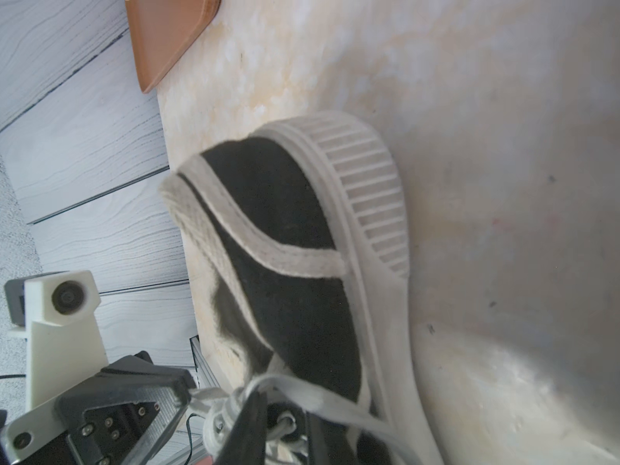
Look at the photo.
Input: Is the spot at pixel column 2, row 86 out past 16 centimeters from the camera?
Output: yes
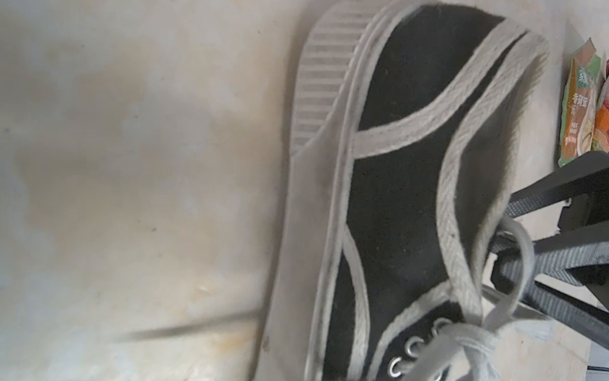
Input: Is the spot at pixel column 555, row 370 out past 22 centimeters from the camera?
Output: yes
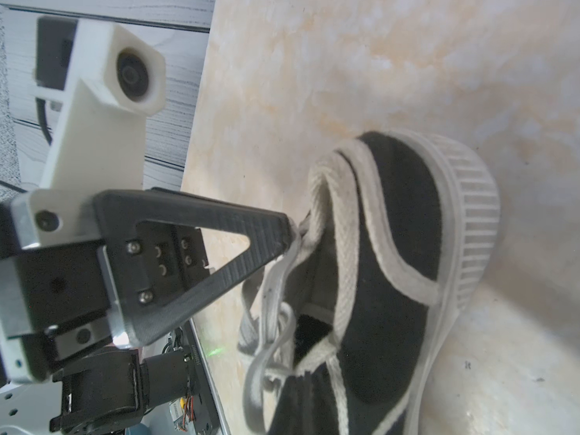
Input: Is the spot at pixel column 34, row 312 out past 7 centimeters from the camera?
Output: yes
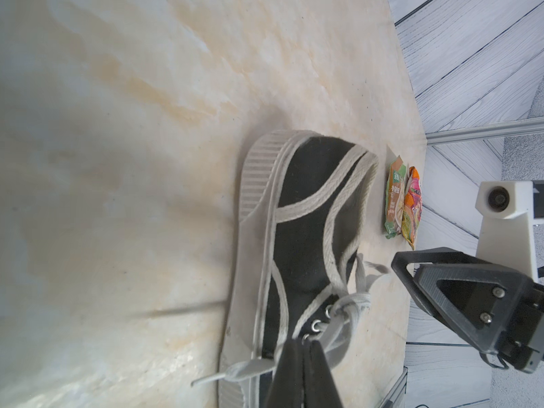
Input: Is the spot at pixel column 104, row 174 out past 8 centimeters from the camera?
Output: yes
